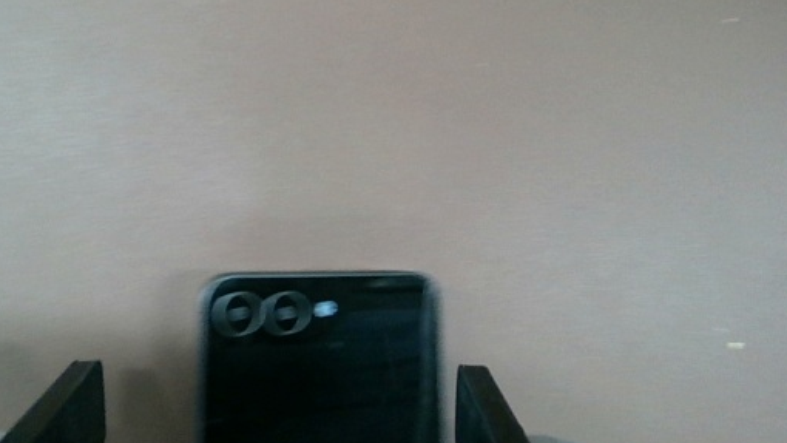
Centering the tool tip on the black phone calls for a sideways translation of 1.0 centimeters right.
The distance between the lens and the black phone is 16.3 centimeters.
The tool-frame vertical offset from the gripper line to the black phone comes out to 1.1 centimeters down.
